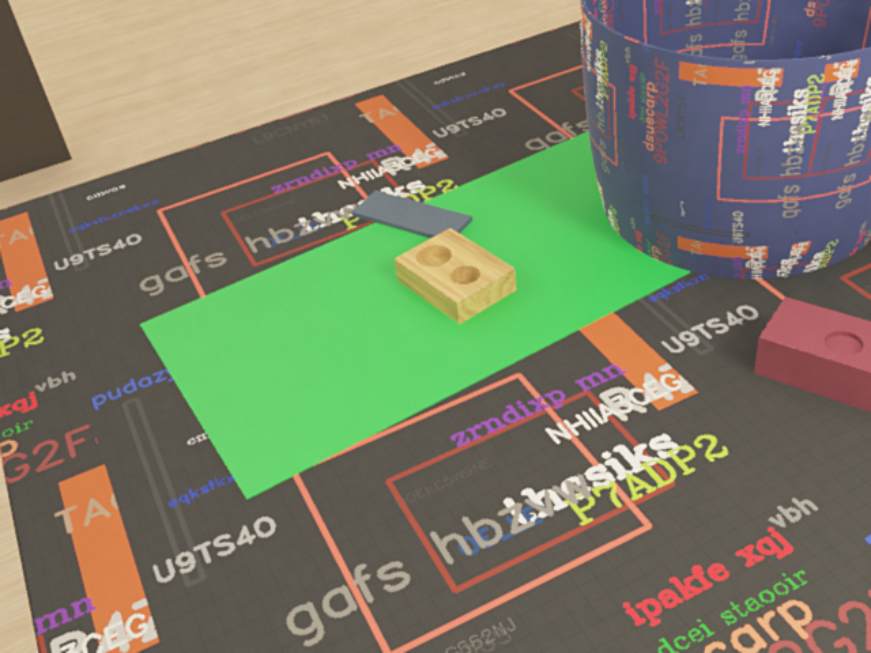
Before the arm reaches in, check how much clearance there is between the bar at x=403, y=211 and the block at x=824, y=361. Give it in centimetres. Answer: 24.6 centimetres.
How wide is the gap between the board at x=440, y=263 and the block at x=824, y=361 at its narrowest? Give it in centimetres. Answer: 17.3 centimetres.
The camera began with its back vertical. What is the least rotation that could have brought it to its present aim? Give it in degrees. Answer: 40 deg.
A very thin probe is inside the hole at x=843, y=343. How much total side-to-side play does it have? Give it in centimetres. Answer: 2.1 centimetres.
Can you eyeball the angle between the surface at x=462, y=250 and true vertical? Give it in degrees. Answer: 90 deg.
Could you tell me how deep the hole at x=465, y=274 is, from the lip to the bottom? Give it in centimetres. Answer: 1.3 centimetres.
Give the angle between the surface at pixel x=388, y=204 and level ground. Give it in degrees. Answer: 0 deg.
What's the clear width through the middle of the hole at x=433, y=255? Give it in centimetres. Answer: 2.6 centimetres.
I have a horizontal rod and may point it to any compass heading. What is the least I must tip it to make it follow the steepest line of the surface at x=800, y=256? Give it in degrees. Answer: 79 deg.
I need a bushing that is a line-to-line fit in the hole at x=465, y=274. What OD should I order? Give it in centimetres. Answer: 2.1 centimetres.
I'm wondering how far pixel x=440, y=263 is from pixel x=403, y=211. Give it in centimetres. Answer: 8.5 centimetres.
